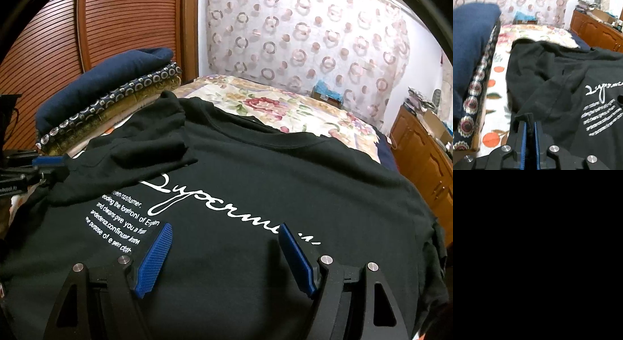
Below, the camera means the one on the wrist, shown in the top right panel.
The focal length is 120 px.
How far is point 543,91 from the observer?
0.550ft

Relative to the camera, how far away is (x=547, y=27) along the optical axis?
49.74 inches

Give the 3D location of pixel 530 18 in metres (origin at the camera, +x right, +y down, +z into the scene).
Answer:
(-0.090, -0.991, 1.640)

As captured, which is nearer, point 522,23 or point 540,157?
point 540,157

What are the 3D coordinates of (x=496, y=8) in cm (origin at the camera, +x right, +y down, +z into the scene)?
(-7.1, -13.9, 18.1)

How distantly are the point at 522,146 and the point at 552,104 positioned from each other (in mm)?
90

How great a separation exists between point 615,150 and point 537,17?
2.01 meters

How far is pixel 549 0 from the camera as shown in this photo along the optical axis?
1.61 m

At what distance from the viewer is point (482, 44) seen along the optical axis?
0.10m

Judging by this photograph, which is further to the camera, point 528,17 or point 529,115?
point 528,17

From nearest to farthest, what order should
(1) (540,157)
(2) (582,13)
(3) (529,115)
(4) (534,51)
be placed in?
(1) (540,157), (3) (529,115), (4) (534,51), (2) (582,13)

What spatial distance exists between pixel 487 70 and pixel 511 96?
0.05 meters

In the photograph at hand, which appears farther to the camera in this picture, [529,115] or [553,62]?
[553,62]

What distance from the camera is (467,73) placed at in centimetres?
7.7

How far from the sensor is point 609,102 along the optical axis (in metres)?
0.20

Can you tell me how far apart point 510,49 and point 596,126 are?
226mm

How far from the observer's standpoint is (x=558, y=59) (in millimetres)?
250

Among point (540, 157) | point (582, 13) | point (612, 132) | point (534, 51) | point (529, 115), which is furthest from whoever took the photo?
point (582, 13)

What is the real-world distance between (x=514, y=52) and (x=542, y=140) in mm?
184

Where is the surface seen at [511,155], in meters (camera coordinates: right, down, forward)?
(-0.017, 0.045, 0.069)

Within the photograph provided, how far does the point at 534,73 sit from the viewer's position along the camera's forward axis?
0.20m

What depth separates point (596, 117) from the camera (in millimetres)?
169

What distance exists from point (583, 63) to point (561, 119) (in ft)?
0.55
